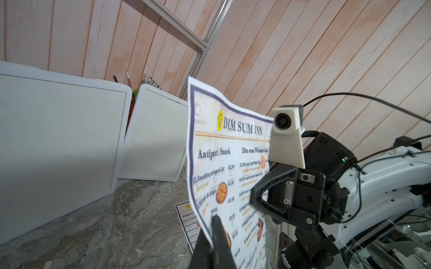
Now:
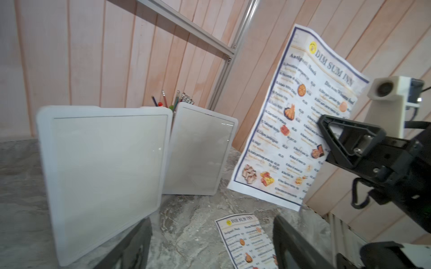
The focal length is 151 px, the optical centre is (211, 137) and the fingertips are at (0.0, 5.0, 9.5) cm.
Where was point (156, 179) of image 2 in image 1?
[110, 162]
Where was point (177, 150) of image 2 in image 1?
[137, 135]
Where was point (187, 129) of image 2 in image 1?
[149, 114]
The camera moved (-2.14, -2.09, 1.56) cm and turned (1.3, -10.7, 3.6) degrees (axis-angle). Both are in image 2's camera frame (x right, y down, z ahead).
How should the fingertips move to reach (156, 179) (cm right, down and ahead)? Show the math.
Same point in image 1: (110, 162)
Lens distortion: small, but non-square pixels can throw off triangulation
Depth by eye ≈ 30.4 cm
Right of the camera ≈ -11.1 cm
Down from the camera ≈ 7.9 cm
From the fingertips = (right, down, depth) - fingertips = (-11.1, 7.9, 30.4) - (0.0, 5.0, 9.5) = (-11.1, 2.9, 20.9) cm
Between the fingers? no
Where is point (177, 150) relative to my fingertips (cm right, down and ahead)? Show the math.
Same point in image 1: (137, 135)
Lens distortion: small, but non-square pixels can throw off triangulation
Depth by eye ≈ 33.2 cm
Right of the camera ≈ -7.6 cm
Down from the camera ≈ 2.6 cm
From the fingertips = (right, down, depth) - fingertips = (-7.6, 2.6, 33.2) - (0.0, 5.0, 9.5) = (-7.6, -2.4, 23.7) cm
Between the fingers? no
